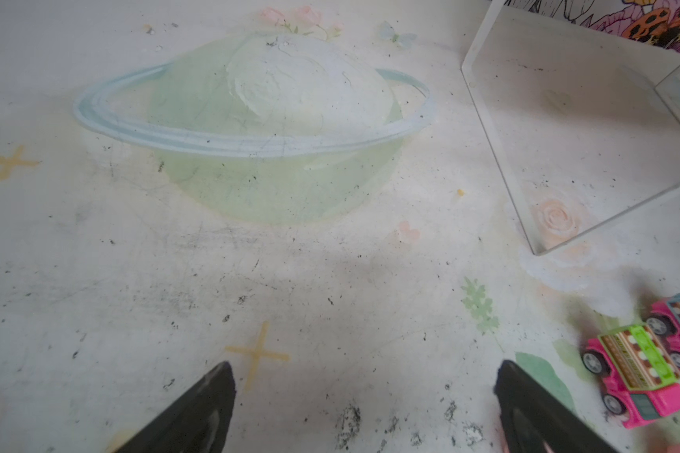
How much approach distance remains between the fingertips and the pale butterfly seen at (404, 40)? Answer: Roughly 28 cm
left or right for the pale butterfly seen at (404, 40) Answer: Right
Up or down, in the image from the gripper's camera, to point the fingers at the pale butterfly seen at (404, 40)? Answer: Up
